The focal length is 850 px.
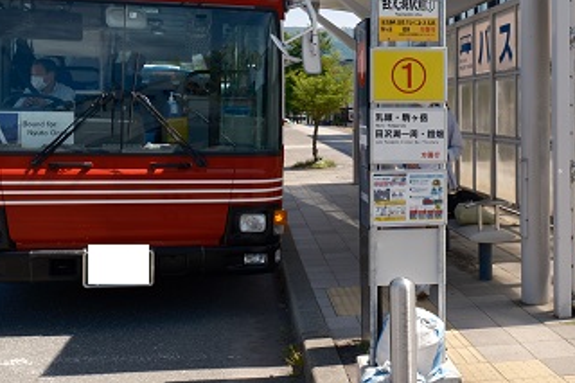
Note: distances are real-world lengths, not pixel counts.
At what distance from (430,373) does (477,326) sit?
1.83m

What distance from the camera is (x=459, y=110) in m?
11.2

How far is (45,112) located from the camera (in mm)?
6372

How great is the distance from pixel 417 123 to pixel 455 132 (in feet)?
14.3

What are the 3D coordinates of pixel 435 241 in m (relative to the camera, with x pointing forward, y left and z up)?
(4.67, -0.82, -0.28)

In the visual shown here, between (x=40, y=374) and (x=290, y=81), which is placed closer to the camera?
(x=40, y=374)

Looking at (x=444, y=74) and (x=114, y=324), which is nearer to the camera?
(x=444, y=74)

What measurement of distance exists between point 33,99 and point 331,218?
637 cm

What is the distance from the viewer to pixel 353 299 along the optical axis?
23.0 ft

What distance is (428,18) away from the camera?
14.9 ft

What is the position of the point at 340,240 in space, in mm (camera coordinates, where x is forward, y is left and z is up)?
(10212, -640, -577)

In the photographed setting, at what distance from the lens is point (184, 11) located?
6516 mm

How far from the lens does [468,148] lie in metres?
11.1

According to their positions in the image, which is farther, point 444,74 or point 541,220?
point 541,220

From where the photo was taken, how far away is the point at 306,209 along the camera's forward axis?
43.7 ft

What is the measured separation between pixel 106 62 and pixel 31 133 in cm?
74

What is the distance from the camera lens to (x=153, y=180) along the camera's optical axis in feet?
20.7

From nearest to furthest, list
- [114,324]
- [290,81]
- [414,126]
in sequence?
[414,126] < [114,324] < [290,81]

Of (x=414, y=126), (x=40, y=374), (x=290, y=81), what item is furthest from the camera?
(x=290, y=81)

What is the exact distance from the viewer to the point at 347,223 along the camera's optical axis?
11.6 meters

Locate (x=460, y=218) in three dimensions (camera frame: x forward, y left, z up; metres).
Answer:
(8.54, -1.76, -0.28)

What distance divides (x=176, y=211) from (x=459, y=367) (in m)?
2.40

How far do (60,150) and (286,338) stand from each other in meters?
2.14
